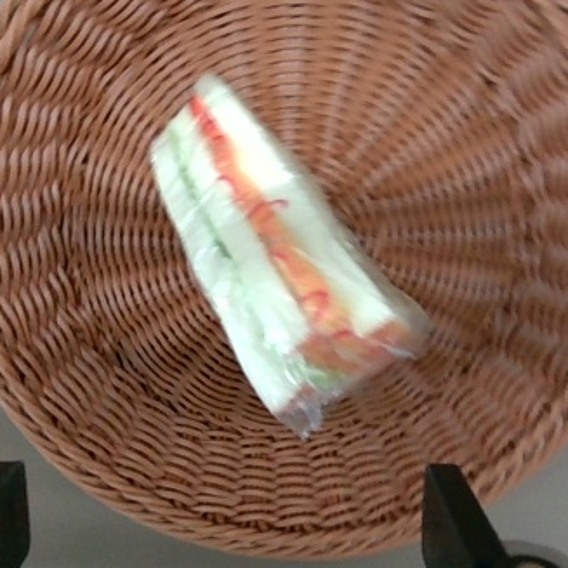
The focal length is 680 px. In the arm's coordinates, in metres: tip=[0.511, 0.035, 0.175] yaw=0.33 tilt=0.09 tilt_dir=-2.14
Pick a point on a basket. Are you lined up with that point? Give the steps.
Basket: at (389, 26)
Where the gripper would land: (251, 394)
Gap right in the picture ≈ 0.051 m
Gap up in the picture ≈ 0.120 m
Picture right, in the arm's axes = (cos(yaw), sin(yaw)) = (cos(0.33), sin(0.33)) = (0.946, 0.324)
Picture up, in the arm's axes = (-sin(yaw), cos(yaw)) = (-0.324, 0.946)
Move = gap right × picture right + gap up × picture up = 0.051 × (0.946, 0.324) + 0.120 × (-0.324, 0.946) = (0.009, 0.130) m
New position = tip + move = (0.511, 0.035) + (0.009, 0.130) = (0.520, 0.165) m
Distance to move = √(0.009² + 0.130²) = 0.130 m
Lined up (within 0.02 m)? 0.130 ≥ 0.02, so no
